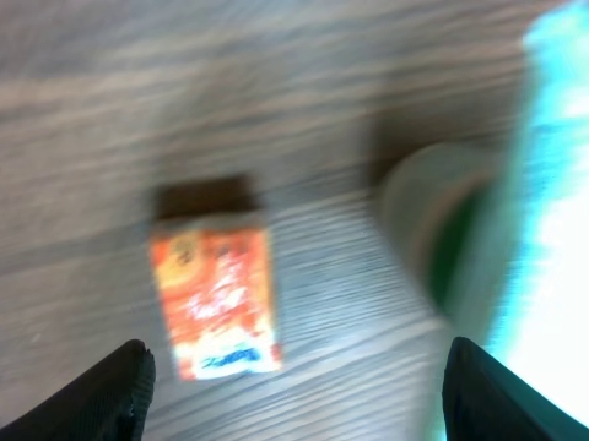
Of the two, the spot at pixel (428, 255) and the spot at pixel (20, 174), the farther is the spot at pixel (20, 174).
Of the two, the spot at pixel (145, 36) and the spot at pixel (409, 308), the farther is the spot at pixel (409, 308).
Of the two, the spot at pixel (372, 119) and the spot at pixel (492, 401), the farther is the spot at pixel (372, 119).
The distance between the camera and the spot at pixel (260, 88) comes out to 17 cm.
